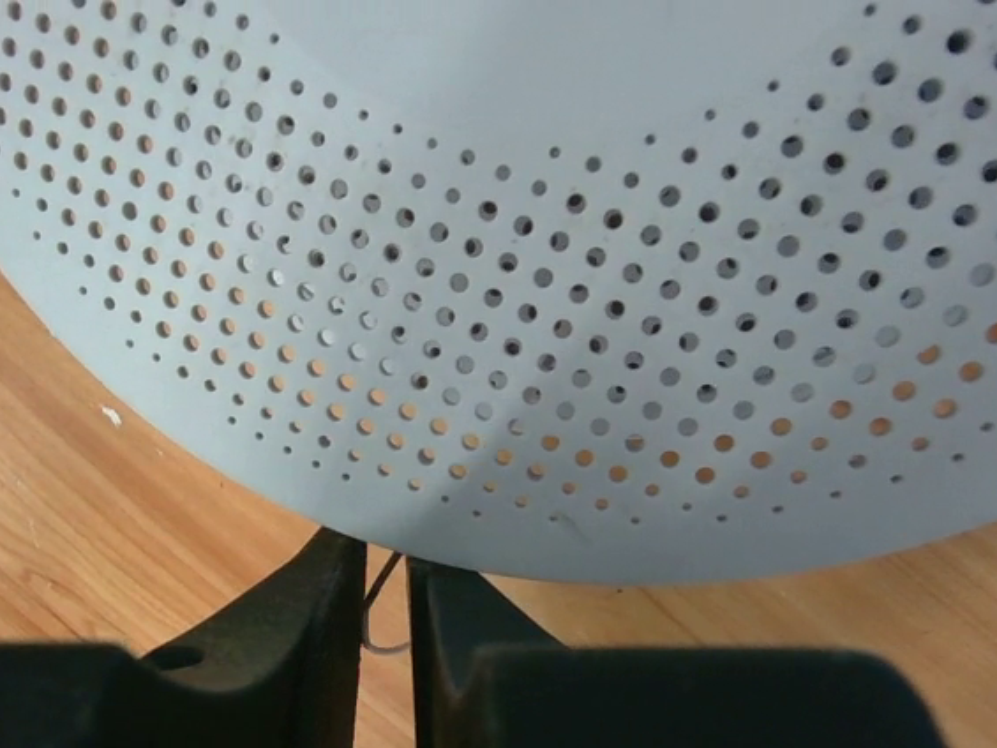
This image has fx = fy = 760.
**Question:** Determine whether the dot-perforated silver-grey plastic spool seen at (627,291) is positioned to the right of the gripper in the frame.
1. Yes
2. No
**Answer:** 1

